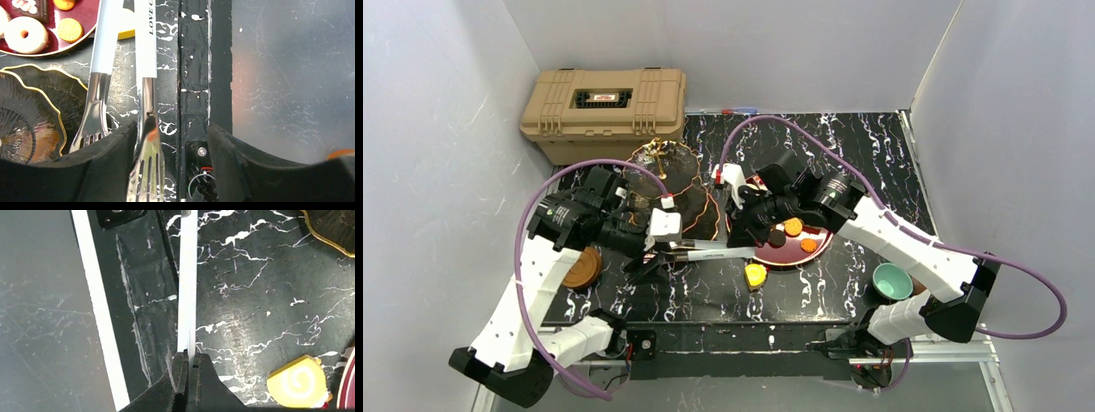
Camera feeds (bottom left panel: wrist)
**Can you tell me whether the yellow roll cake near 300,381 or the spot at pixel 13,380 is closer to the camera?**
the yellow roll cake near 300,381

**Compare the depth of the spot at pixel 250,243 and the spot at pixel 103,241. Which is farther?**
the spot at pixel 103,241

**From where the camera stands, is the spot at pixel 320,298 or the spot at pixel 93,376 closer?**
the spot at pixel 320,298

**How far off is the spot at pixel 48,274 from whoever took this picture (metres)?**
~0.499 meters

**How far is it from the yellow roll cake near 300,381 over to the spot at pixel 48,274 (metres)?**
~0.373 meters

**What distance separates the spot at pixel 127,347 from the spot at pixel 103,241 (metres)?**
~0.146 meters

